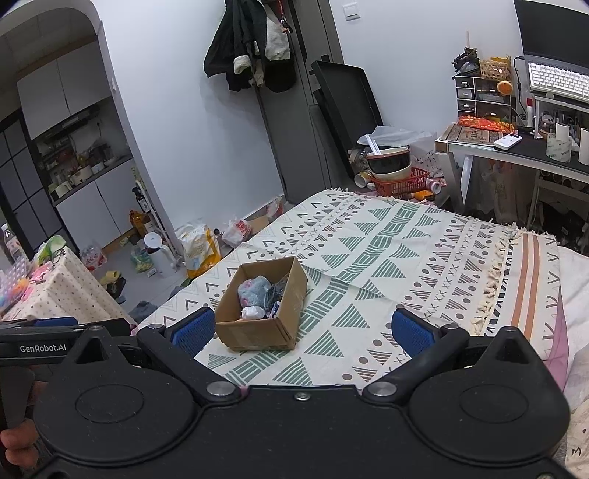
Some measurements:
Q: For this image, determine the depth of the point at 180,69. (Unit: centimetres)
A: 128.3
Q: For this image, determine the depth of the desk at 523,151. (Unit: centimetres)
A: 53.1
Q: For this image, determine the depth of the point at 292,142. (Unit: centimetres)
A: 178.5
Q: For this image, determine the depth of the point at 479,117. (Unit: centimetres)
A: 77.5
Q: For this image, determine the depth of the point at 303,283. (Unit: centimetres)
A: 61.7
Q: For this image, determine the depth of the point at 419,448. (Unit: centimetres)
A: 3.7
Q: For my depth test, please say which of the point at 262,121 and the point at 148,151 is the farther object.
A: point at 262,121
